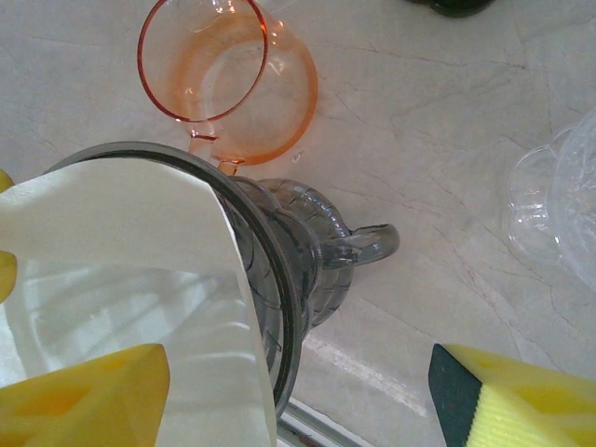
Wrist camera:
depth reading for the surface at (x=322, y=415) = 11 inches
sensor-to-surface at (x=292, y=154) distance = 11 inches
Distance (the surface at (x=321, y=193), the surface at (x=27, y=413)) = 9 inches
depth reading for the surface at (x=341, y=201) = 10 inches
